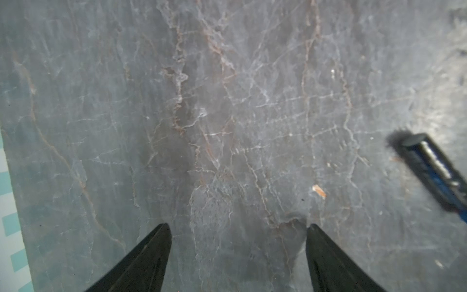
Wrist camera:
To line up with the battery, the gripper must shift right.
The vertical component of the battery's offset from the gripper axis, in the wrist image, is 2 inches up.
